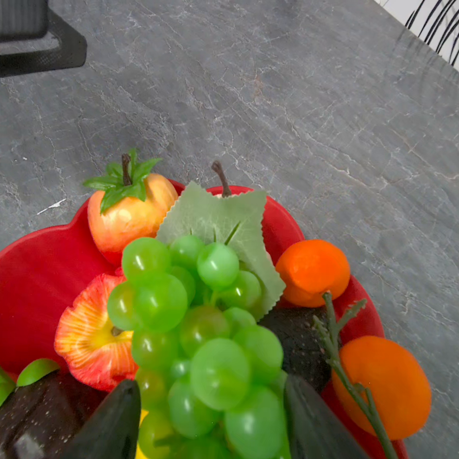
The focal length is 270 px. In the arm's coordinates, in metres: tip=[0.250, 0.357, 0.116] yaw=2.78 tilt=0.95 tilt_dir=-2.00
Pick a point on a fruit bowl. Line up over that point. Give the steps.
Fruit bowl: pixel (14, 289)
Going straight down, the gripper lands at: (207, 390)
Error right in the image ~ -0.114 m
Error up in the image ~ 0.053 m
Image right, in the arm's axes = (cos(yaw), sin(yaw)) = (cos(2.78), sin(2.78)) = (-0.935, 0.354)
Image up, in the arm's axes = (-sin(yaw), cos(yaw)) = (-0.354, -0.935)
Move = error right * image right + error up * image up = -0.114 * (-0.935, 0.354) + 0.053 * (-0.354, -0.935) = (0.088, -0.090) m
Target = tip + move = (0.250, 0.357) + (0.088, -0.090) = (0.338, 0.267) m
Length of the move = sqrt(0.088**2 + (-0.090)**2) = 0.126 m
Lined up to begin with (within 0.02 m)? 0.126 >= 0.02, so no
